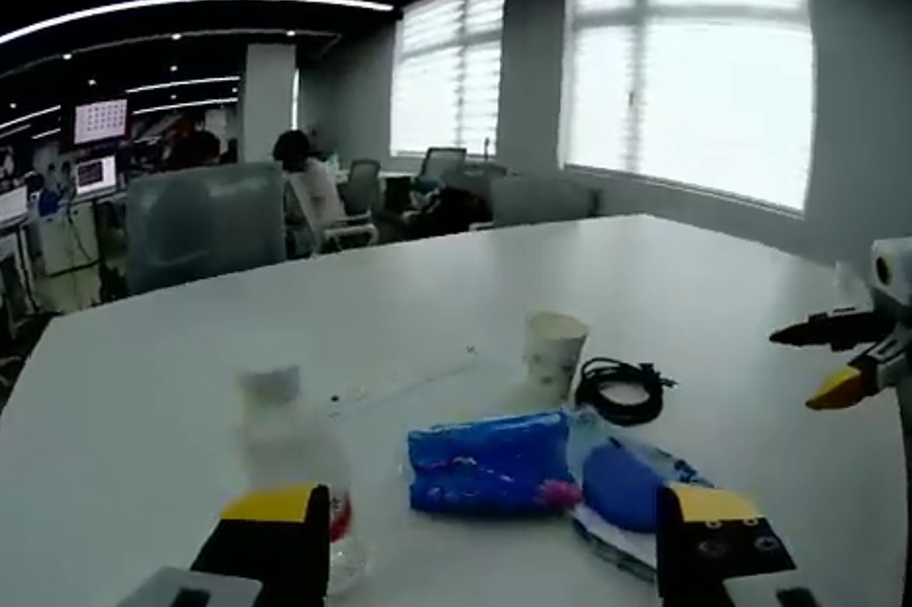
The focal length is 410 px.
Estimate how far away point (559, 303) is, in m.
0.682
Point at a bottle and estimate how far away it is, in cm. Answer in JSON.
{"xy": [288, 440], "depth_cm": 17.2}
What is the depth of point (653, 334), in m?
0.586
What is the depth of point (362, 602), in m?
0.208
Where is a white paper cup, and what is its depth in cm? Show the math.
Location: (557, 365)
Opposite edges: (523, 349), (577, 366)
Apparent size = sqrt((577 - 523)**2 + (366 - 349)**2) = 57 px
Actual size ~ 6.3 cm
Depth = focal length * actual size / apparent size = 410 * 6.3 / 57 = 45.3 cm
